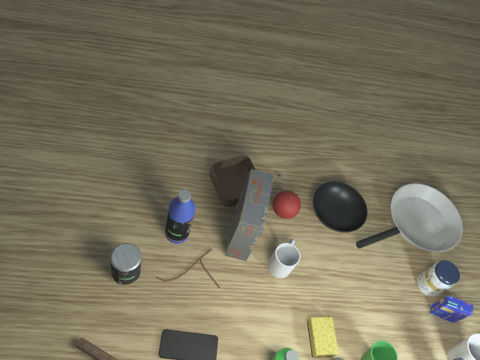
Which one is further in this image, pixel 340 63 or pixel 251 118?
pixel 340 63

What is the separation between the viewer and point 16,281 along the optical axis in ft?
3.870

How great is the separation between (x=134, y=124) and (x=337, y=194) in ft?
2.217

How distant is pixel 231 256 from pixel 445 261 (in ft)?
1.969

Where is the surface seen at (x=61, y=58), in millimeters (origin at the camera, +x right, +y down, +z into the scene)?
(-595, -405, 1583)

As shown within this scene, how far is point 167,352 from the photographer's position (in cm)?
115.6

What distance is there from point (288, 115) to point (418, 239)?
59.1 centimetres

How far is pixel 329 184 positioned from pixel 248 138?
303 millimetres

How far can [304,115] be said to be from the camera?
5.474ft

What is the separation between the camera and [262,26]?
1.873 meters

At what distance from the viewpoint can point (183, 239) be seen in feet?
4.287

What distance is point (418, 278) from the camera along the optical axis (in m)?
1.395

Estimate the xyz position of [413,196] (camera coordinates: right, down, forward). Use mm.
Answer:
(572, 56, 1569)

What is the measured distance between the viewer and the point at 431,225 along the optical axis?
1.523 metres

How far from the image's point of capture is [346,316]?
4.286ft

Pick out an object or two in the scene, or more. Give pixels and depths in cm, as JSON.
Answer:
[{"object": "pan", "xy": [421, 220], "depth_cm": 152.6}]

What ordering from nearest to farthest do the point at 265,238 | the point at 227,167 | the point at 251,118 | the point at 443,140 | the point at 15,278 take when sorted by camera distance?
1. the point at 15,278
2. the point at 265,238
3. the point at 227,167
4. the point at 251,118
5. the point at 443,140
